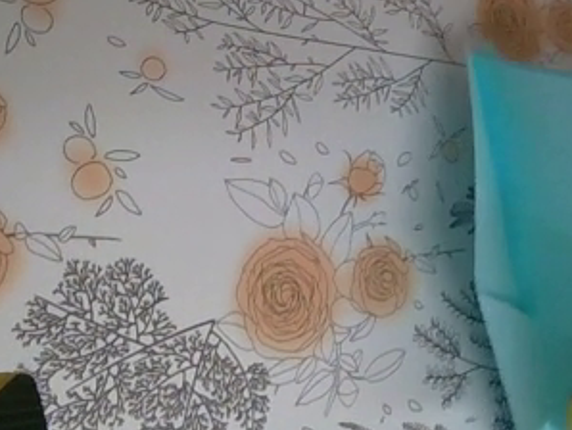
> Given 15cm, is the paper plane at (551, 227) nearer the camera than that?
no
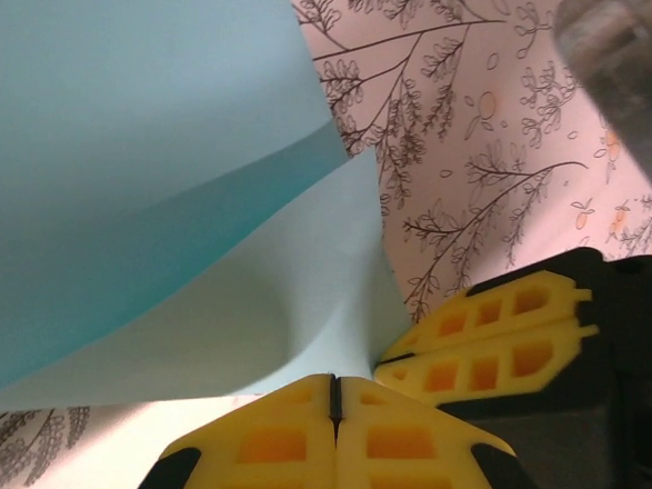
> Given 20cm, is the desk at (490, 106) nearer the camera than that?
yes
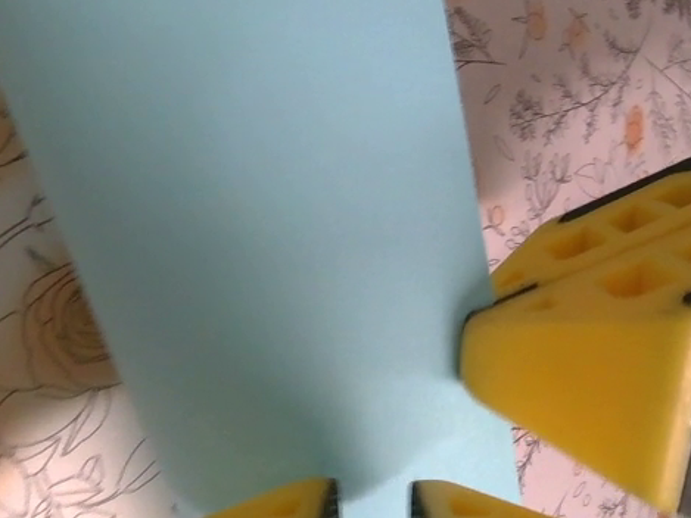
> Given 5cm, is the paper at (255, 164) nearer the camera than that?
no
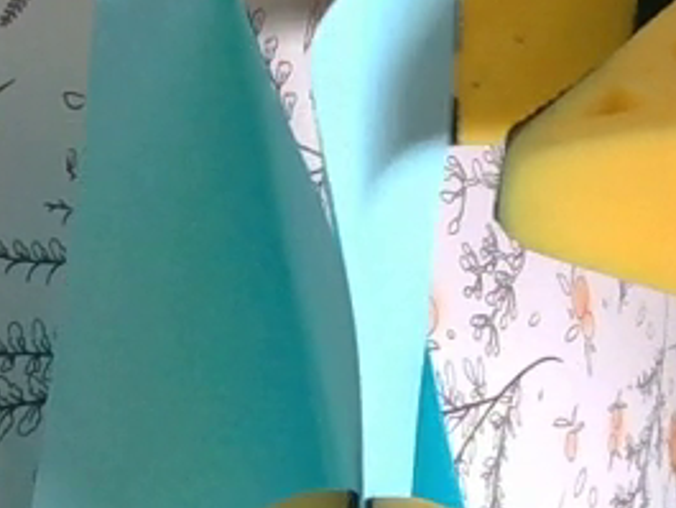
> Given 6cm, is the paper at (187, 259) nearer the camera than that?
no
